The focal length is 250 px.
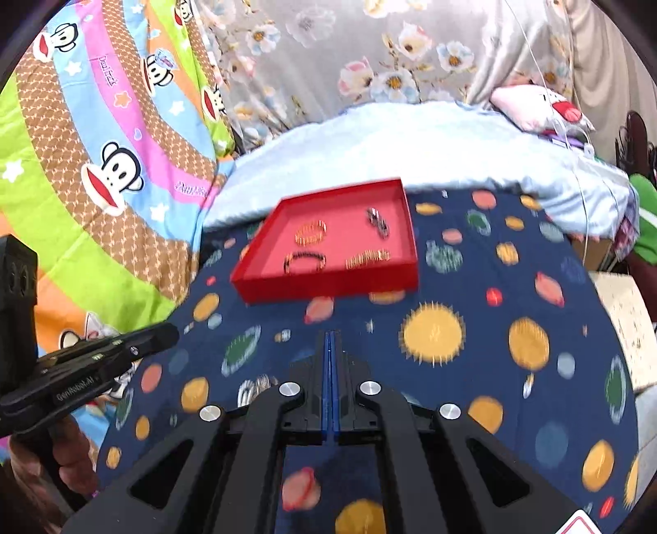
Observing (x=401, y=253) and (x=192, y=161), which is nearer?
(x=401, y=253)

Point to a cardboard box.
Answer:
(624, 325)

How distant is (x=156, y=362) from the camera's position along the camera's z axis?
1.030 feet

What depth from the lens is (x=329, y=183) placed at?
1.727 feet

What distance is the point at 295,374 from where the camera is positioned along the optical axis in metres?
0.089

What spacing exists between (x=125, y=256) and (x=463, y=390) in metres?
0.643

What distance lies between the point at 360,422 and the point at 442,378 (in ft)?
0.581

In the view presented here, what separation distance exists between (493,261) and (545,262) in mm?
85

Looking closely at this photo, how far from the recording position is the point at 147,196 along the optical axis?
542 millimetres

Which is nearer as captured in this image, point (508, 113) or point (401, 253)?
point (401, 253)

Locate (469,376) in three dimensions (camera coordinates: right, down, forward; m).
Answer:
(0.131, 0.093, 0.199)

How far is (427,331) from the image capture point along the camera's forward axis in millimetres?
249

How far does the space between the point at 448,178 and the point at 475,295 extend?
0.273 m

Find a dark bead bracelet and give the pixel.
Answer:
(305, 262)

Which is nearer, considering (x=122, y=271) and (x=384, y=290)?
(x=384, y=290)

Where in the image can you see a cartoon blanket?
(103, 144)

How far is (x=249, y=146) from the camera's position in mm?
1192

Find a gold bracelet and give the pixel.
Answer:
(311, 233)

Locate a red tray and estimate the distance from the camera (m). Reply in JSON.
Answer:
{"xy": [329, 290], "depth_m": 0.313}

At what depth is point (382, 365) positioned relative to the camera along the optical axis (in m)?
0.239

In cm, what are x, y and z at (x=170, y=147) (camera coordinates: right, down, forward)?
(-54.1, -43.7, 65.6)

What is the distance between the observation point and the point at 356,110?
100.8 centimetres

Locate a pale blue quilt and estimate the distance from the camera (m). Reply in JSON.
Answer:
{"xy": [411, 136], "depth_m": 0.692}
